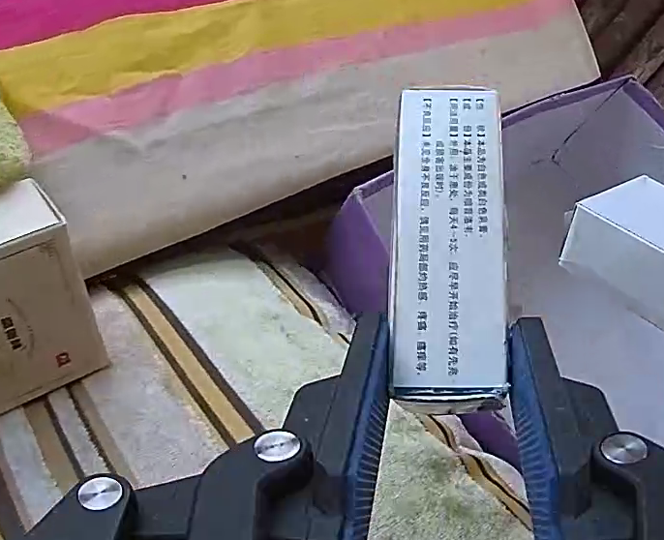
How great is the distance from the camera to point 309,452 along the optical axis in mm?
84

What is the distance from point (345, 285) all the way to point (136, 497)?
0.22 metres

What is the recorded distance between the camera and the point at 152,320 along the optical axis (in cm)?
20.8

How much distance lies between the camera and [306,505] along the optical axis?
79 mm

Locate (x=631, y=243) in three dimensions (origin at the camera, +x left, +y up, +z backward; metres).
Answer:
(-0.107, 0.007, -0.194)

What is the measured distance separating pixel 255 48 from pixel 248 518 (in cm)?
26.9

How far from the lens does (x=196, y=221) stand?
242 mm

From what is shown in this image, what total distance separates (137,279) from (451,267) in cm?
15.5

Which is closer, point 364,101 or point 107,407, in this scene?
point 107,407

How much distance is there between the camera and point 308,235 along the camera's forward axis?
0.995 ft

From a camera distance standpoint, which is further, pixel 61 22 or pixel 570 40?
pixel 570 40

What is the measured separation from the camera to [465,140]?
12.9cm

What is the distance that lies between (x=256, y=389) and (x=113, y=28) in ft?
0.64

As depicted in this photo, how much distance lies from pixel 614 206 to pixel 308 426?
0.17 m

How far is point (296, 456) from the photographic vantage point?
8.2cm

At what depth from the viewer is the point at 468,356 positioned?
0.371ft

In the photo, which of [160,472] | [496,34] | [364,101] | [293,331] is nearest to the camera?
[160,472]

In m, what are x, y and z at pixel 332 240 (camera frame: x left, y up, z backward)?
(0.000, 0.014, -0.289)

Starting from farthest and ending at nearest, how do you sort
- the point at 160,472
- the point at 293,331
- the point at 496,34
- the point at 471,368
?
1. the point at 496,34
2. the point at 293,331
3. the point at 160,472
4. the point at 471,368

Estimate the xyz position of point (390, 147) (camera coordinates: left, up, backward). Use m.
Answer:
(-0.029, 0.062, -0.297)

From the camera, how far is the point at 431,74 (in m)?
0.34

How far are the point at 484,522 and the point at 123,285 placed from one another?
6.26 inches

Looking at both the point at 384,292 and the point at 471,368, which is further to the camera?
the point at 384,292
